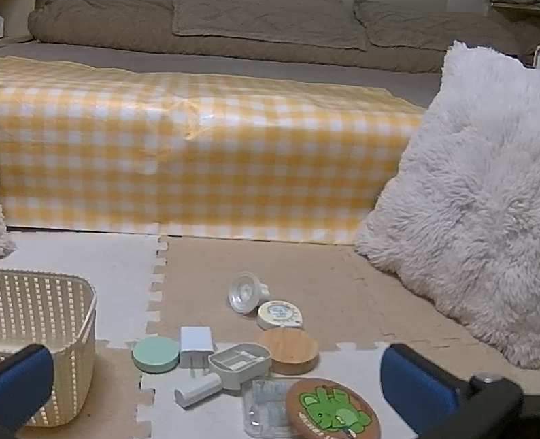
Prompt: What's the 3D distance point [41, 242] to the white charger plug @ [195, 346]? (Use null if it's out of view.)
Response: About 37.1 centimetres.

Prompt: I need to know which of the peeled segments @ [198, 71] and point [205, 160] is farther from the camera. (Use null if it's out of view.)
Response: null

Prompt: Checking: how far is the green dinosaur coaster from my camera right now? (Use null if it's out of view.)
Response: About 43.8 centimetres.

